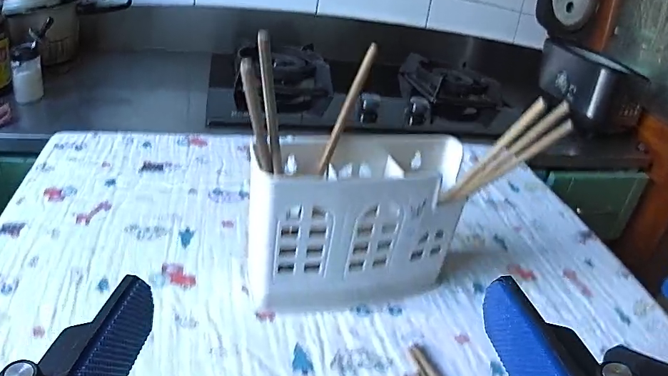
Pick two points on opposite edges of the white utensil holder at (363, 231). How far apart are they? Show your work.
Actual size ≈ 15.6 cm
Edges: (355, 136), (355, 303)
Apparent size = 303 − 136 = 167 px
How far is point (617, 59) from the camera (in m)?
1.174
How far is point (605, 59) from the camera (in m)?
1.075
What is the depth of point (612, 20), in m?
1.127
